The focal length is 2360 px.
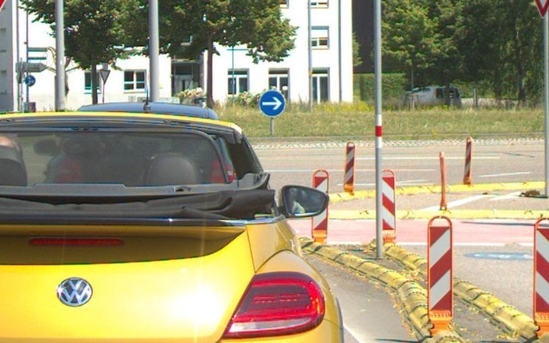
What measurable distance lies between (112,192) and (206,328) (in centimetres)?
143

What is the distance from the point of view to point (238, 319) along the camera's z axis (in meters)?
7.36

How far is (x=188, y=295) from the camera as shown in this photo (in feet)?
24.2

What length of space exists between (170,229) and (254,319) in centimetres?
46

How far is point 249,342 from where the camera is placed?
7314mm

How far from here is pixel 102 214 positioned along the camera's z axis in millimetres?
7604

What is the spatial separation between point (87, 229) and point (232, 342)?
630 millimetres

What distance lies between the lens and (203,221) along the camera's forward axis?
299 inches

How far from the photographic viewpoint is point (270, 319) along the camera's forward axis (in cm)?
746

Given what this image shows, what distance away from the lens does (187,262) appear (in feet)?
24.6

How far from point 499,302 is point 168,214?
930 cm

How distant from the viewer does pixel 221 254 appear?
750 centimetres

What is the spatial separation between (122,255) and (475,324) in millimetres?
8579

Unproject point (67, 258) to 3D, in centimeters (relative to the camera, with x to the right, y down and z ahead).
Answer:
(-66, 28, 747)

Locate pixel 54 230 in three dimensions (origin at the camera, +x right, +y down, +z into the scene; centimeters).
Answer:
(-70, 19, 755)

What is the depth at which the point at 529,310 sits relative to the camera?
15.9 metres

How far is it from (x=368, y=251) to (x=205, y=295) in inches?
595

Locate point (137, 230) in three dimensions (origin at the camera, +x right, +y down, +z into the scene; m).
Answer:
(-0.45, 0.19, 7.65)
